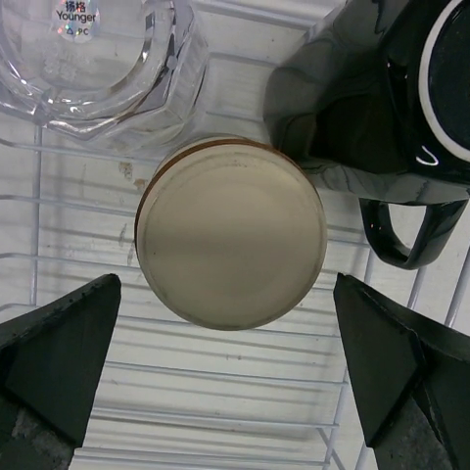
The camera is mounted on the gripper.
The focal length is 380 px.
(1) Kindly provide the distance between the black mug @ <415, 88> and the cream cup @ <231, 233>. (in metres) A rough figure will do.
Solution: 0.07
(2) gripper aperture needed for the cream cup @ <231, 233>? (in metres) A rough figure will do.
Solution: 0.06
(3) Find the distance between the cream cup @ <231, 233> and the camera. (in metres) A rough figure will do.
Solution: 0.13
